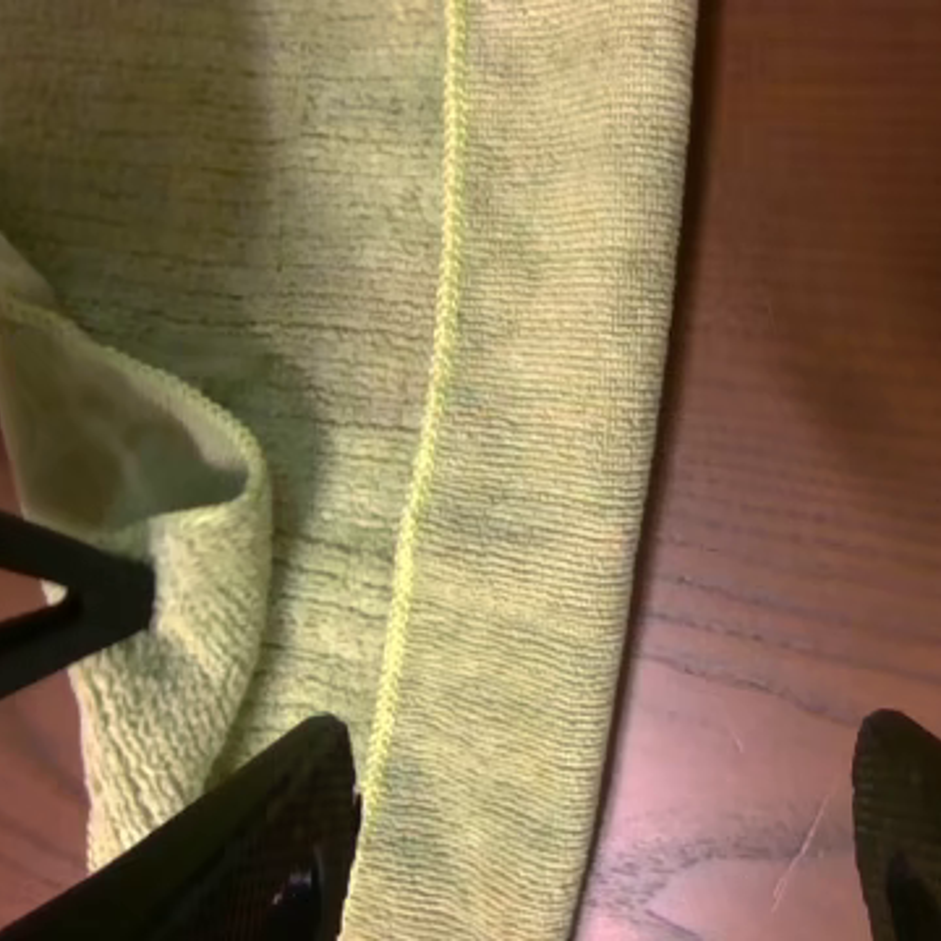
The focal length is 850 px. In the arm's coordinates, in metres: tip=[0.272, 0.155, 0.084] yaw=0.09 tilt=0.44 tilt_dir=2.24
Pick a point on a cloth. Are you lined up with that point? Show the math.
Cloth: at (291, 218)
Spot straight below the gripper: (704, 599)
Offset right in the image ~ -0.101 m
Offset up in the image ~ 0.087 m
Image right, in the arm's axes = (cos(yaw), sin(yaw)) = (cos(0.09), sin(0.09)) = (0.996, 0.090)
Image up, in the arm's axes = (-sin(yaw), cos(yaw)) = (-0.090, 0.996)
Move = offset right * image right + offset up * image up = -0.101 * (0.996, 0.090) + 0.087 * (-0.090, 0.996) = (-0.108, 0.078) m
New position = tip + move = (0.272, 0.155) + (-0.108, 0.078) = (0.164, 0.233) m
Distance to move = sqrt((-0.108)**2 + 0.078**2) = 0.133 m
Lined up (within 0.02 m)? 0.133 >= 0.02, so no
